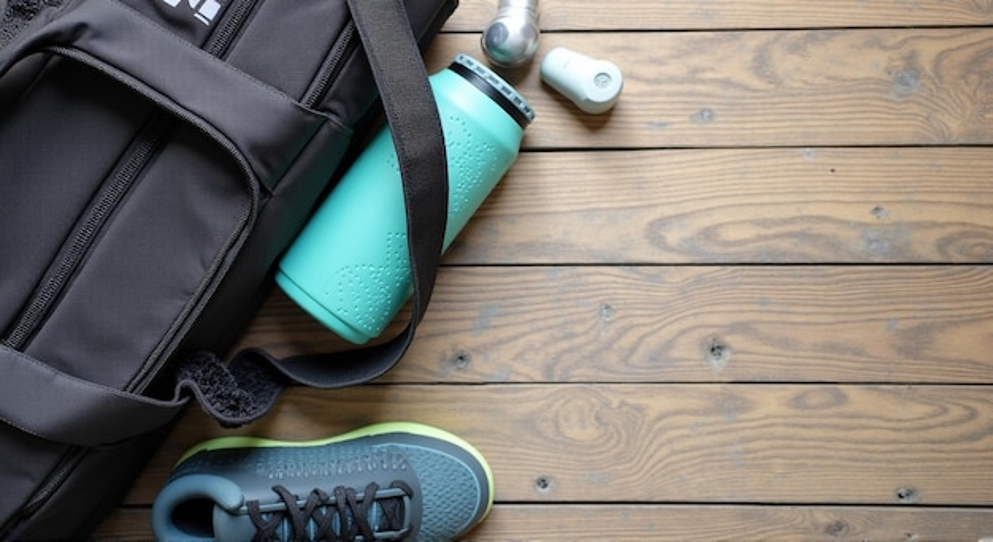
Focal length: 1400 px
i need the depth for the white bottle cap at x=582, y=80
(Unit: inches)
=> Estimated at 44.8 in.
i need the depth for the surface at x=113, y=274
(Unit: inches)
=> Estimated at 40.1 in.
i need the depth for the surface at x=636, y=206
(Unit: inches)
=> Estimated at 46.4 in.
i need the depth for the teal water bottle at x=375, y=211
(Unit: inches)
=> Estimated at 42.7 in.
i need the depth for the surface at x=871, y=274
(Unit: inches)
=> Estimated at 46.6 in.
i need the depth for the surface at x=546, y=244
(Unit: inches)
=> Estimated at 46.3 in.
